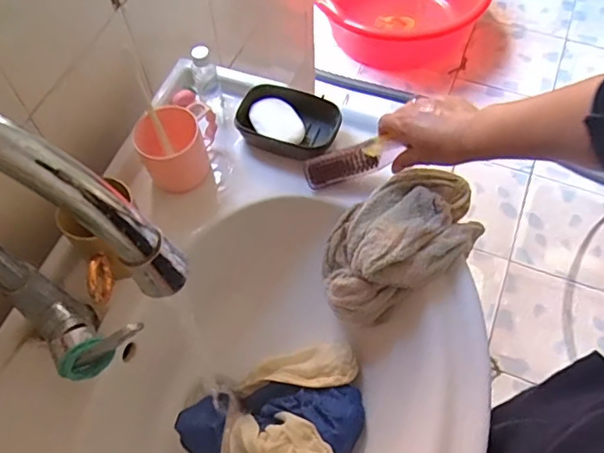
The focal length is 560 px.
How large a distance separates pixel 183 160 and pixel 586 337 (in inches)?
47.72

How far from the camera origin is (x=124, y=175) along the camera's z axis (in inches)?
28.26

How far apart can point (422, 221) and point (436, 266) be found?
0.176 feet

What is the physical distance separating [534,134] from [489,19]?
171.1cm

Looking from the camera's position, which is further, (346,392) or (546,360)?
(546,360)

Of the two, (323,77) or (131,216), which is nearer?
(131,216)

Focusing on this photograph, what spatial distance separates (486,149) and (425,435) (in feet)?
0.992

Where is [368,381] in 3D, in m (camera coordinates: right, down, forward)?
(0.077, 0.179, 0.643)

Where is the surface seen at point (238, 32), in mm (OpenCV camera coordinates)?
(-193, -584, 1672)

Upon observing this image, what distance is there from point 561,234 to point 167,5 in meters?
1.273

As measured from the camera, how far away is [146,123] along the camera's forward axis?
67.1 cm

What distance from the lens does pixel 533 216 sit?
5.131 feet

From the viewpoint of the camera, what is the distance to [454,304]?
2.056 ft

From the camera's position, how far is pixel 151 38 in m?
1.665

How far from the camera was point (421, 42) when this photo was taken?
1.797 meters

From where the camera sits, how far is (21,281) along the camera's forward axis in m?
0.493

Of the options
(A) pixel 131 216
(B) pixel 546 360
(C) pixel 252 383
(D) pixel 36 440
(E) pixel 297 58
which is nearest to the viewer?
(A) pixel 131 216

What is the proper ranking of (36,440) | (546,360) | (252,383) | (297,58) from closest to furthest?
(36,440) < (252,383) < (546,360) < (297,58)

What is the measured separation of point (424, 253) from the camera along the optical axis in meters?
0.609

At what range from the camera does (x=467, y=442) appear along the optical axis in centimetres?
56.2

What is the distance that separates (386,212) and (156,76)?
1.346m

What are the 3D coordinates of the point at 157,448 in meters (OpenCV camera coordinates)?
(-0.170, 0.260, 0.648)

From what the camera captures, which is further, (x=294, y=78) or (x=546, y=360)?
(x=294, y=78)
